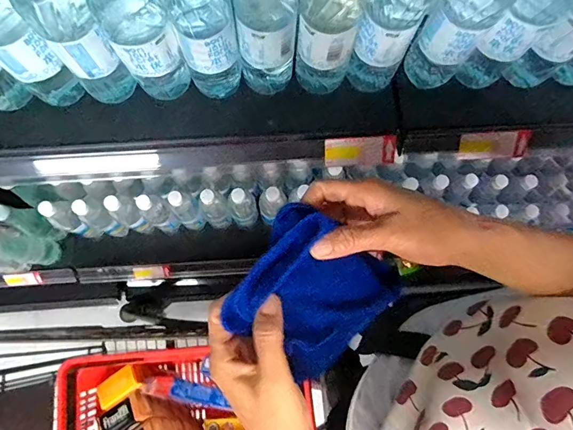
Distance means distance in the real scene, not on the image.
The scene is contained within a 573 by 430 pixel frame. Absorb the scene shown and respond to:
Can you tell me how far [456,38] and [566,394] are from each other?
342mm

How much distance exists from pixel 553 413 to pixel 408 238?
145 mm

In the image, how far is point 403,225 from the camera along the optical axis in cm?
30.1

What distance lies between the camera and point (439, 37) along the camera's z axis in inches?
16.89

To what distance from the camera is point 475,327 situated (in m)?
0.38

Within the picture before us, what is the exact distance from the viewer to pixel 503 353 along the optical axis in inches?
12.91

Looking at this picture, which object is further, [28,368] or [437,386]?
[28,368]

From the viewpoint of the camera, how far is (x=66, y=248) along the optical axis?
3.324 feet

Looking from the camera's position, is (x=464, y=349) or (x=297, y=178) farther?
(x=297, y=178)

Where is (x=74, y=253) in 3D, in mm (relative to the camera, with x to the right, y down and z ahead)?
(-551, 100, 1027)

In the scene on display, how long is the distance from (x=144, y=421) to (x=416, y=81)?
2.512ft

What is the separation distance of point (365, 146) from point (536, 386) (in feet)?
1.06

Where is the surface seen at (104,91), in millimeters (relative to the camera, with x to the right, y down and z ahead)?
(-223, -152, 485)

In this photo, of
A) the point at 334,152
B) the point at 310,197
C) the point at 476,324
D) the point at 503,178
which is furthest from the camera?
the point at 503,178

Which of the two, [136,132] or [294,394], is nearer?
[294,394]

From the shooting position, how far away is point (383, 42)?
0.41 m

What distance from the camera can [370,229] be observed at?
0.997ft

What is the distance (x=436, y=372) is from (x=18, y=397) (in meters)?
0.81

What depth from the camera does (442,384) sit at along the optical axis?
1.128 ft

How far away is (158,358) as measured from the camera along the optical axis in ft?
2.49

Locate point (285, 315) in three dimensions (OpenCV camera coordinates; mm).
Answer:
(-1, 79, 313)

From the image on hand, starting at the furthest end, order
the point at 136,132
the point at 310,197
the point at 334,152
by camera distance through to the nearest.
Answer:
the point at 136,132 → the point at 334,152 → the point at 310,197

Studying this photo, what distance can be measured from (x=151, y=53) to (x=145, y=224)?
632mm
